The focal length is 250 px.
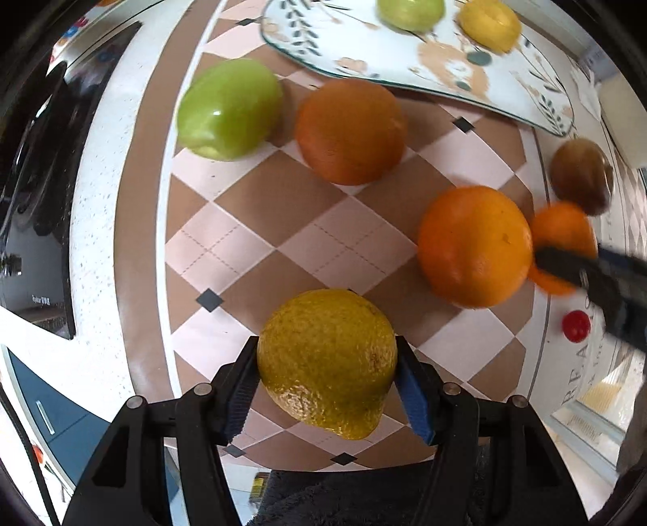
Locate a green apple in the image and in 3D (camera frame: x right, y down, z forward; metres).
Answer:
[228,109], at (-0.044, -0.074, 0.087)

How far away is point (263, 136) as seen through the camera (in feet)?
0.361

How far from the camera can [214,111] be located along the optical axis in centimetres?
8.6

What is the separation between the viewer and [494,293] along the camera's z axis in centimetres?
9.3

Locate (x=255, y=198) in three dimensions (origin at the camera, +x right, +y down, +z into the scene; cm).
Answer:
(-4.0, -4.4, 13.5)

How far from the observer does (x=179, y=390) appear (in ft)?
0.470

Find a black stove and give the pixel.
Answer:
[28, 182]

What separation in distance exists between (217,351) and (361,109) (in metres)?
0.152

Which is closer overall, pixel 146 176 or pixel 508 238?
pixel 508 238

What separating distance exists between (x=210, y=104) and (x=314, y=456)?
223mm

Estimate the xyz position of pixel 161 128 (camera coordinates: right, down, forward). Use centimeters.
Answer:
(-12.2, -10.8, 13.0)

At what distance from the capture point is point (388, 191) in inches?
5.28

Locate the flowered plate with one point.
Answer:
(526, 93)

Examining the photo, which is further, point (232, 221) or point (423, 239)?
point (232, 221)

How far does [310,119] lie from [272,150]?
5.2cm

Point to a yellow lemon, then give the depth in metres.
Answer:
[328, 360], 0.076 metres

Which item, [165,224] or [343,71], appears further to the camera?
[165,224]

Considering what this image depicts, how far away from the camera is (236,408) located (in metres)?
0.070

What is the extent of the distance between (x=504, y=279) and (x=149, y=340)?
21.7 centimetres

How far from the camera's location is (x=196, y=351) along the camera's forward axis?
5.55 inches

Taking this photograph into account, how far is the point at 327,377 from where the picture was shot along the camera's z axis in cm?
7.5
